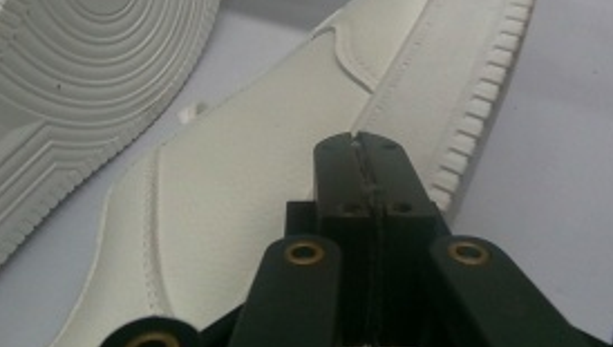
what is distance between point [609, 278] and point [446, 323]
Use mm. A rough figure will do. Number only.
170

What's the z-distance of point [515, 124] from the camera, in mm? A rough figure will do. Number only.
237

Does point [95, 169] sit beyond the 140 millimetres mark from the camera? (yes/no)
Yes

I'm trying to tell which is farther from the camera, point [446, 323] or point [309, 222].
point [309, 222]

